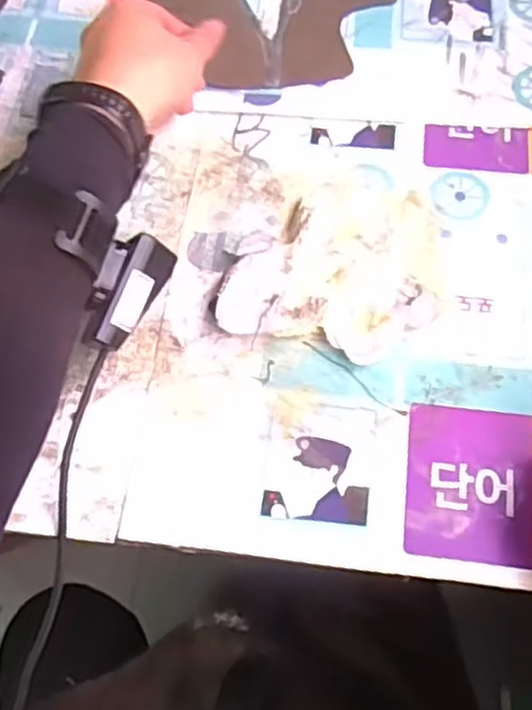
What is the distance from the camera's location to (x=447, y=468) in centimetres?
39.8

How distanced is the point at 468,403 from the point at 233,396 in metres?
0.14

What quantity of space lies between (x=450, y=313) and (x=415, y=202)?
8.1 centimetres

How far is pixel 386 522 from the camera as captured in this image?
0.39m

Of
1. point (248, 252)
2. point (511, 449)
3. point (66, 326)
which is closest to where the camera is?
point (66, 326)

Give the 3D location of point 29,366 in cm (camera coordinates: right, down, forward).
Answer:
(-11.2, 0.5, 34.3)

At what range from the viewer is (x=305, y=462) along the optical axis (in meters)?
0.41

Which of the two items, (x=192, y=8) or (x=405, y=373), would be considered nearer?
(x=405, y=373)

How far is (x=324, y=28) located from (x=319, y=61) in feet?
0.11

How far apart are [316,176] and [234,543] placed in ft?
0.81

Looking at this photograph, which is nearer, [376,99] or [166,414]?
[166,414]

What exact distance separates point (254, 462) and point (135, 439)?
0.232 feet

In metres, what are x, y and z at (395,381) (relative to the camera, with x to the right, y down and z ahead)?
(0.076, 0.015, 0.418)

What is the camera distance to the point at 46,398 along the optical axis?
0.35 meters

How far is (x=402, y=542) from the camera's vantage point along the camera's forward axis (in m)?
0.38

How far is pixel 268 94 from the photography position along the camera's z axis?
0.51 metres

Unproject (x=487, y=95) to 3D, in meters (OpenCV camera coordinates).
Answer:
(0.158, -0.185, 0.499)

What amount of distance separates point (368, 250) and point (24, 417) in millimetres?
224

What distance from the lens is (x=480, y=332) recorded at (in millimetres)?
431

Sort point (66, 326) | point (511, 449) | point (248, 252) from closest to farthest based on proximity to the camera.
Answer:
1. point (66, 326)
2. point (511, 449)
3. point (248, 252)

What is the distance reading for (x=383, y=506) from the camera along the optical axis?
39.1 cm

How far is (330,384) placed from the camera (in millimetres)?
422

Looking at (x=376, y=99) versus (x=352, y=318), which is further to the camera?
(x=376, y=99)
